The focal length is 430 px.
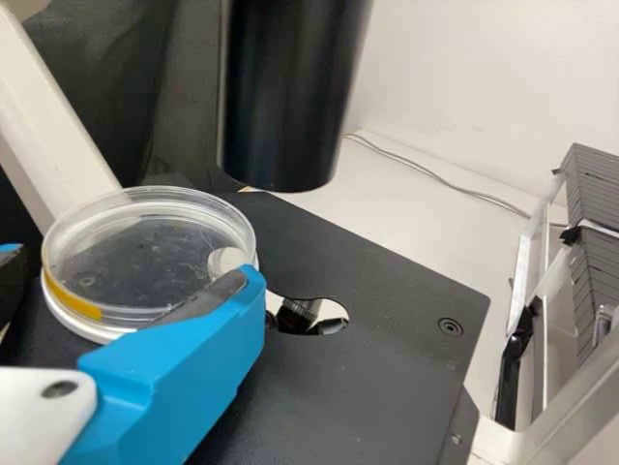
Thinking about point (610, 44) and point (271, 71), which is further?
point (610, 44)

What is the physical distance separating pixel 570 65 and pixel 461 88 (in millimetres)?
161

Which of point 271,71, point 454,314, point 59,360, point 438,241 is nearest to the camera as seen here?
point 271,71

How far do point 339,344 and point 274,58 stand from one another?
13.1 cm

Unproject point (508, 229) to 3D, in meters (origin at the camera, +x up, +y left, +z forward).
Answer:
(0.003, -0.300, 0.659)

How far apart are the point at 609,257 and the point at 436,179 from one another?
0.396 meters

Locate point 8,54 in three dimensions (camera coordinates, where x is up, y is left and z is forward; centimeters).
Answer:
(8.9, 15.2, 22.0)

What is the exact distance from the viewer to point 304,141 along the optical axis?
13.9 cm

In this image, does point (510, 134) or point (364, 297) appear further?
point (510, 134)

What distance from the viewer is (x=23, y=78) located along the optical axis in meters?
0.223

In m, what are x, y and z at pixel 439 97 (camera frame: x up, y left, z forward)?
(0.238, -0.232, 0.779)

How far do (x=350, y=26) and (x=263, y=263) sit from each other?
149 millimetres

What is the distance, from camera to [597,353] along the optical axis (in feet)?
0.494

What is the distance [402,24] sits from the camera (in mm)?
757

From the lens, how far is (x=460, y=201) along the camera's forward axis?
2.329 ft

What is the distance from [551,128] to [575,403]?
0.682 meters

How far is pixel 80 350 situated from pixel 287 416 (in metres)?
0.084

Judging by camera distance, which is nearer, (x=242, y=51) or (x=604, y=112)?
(x=242, y=51)

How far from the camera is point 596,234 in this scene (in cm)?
40.8

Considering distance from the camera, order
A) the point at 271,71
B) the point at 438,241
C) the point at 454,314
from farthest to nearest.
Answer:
the point at 438,241 → the point at 454,314 → the point at 271,71

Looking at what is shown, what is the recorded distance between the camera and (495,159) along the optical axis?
778 mm

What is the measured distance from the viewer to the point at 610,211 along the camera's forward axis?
0.459 meters

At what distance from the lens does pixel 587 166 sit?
559 mm
